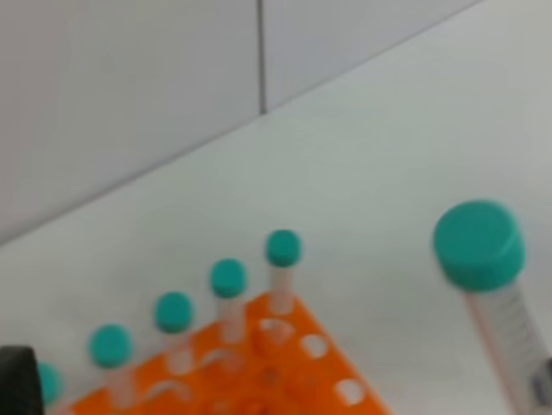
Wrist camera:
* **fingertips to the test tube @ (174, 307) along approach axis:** 24.9cm.
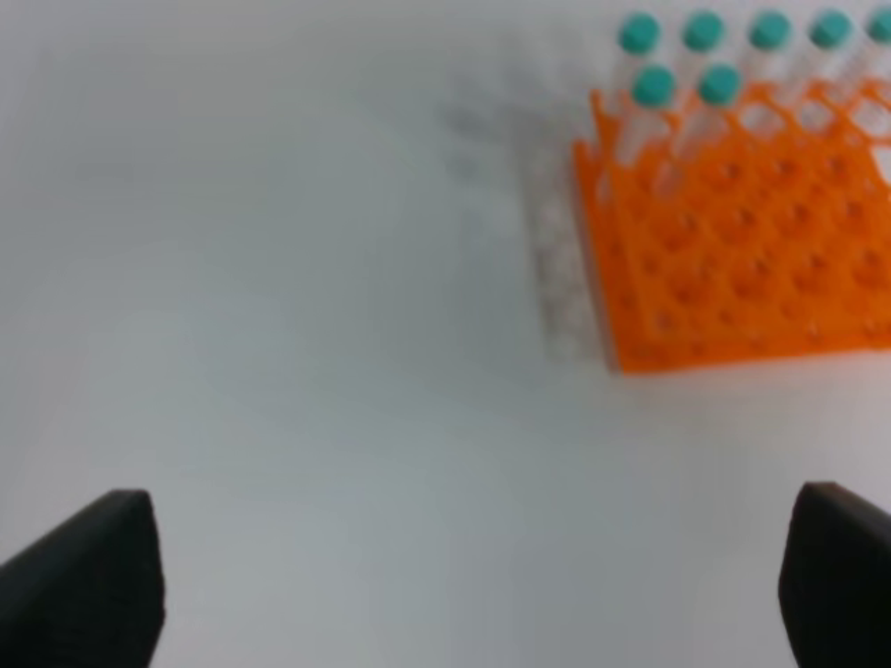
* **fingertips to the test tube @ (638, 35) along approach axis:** 32.3cm.
